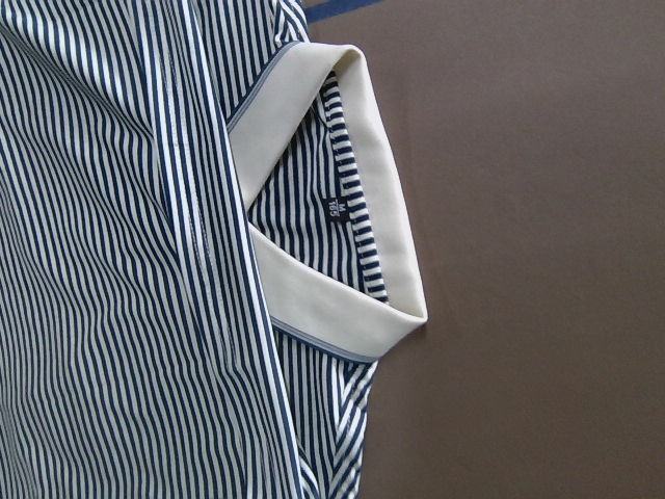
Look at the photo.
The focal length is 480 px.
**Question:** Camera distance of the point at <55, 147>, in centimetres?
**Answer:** Around 32.9 cm

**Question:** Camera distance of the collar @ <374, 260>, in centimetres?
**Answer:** Around 26.8 cm

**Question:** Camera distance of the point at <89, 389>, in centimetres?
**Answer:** Around 32.0 cm

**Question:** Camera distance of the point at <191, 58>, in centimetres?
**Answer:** Around 29.4 cm

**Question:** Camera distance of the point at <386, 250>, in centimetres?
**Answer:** Around 26.7 cm

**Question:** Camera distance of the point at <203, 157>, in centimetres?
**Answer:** Around 29.1 cm

